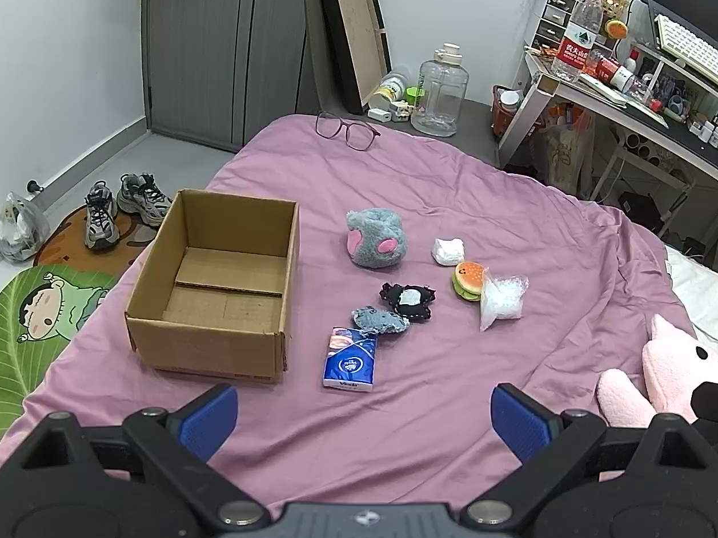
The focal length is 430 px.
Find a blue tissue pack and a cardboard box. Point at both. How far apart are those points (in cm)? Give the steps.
Blue tissue pack: at (349, 360), depth ~ 44.9 cm
Cardboard box: at (209, 304), depth ~ 48.9 cm
Difference in the image plane ~ 17.9 cm
Depth difference = 48.9 - 44.9 = 4.0 cm
Distance = sqrt(difference in the image plane**2 + depth difference**2) = sqrt(17.9**2 + 4.0**2) = 18.3 cm
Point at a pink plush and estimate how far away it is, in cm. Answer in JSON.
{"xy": [679, 363], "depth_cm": 46.0}
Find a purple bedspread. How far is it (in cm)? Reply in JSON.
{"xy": [419, 438], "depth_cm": 41.0}
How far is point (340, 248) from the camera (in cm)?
59.7
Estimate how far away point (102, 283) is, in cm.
102.5
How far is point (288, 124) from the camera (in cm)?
81.8
